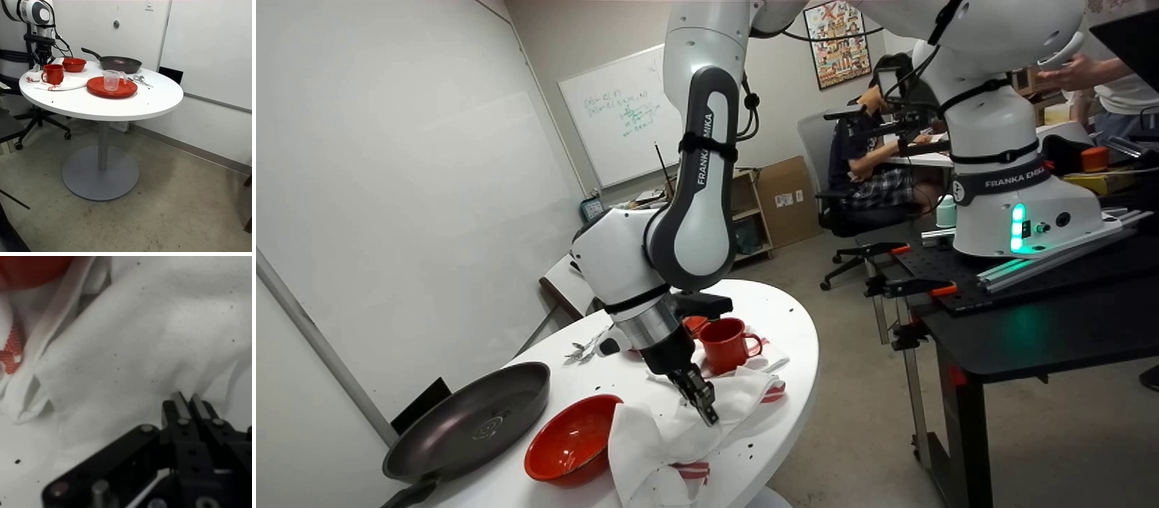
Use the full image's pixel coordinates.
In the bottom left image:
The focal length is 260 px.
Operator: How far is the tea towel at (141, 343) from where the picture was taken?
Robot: 16.5 cm from the camera.
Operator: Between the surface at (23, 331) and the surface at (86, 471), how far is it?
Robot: ~10.8 cm
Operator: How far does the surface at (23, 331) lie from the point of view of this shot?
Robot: Around 16.5 cm.
